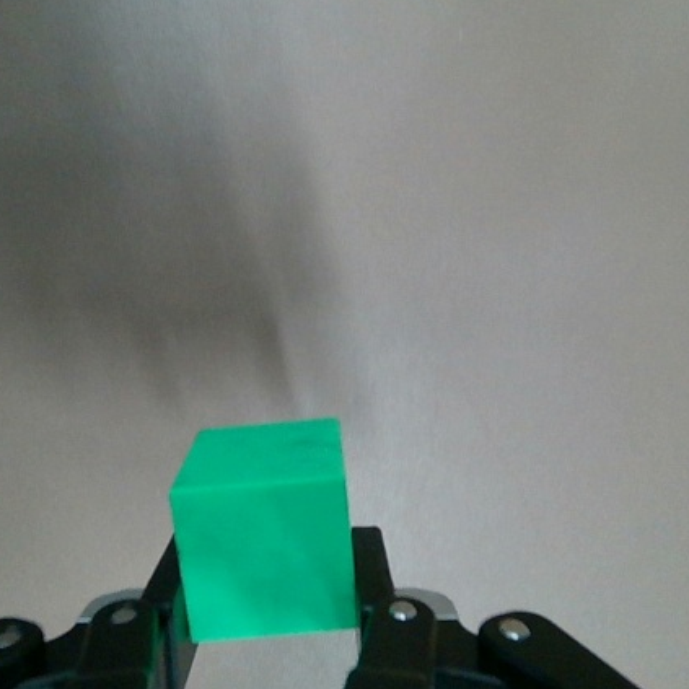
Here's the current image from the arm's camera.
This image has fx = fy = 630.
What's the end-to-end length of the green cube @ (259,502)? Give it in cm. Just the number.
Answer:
4.9
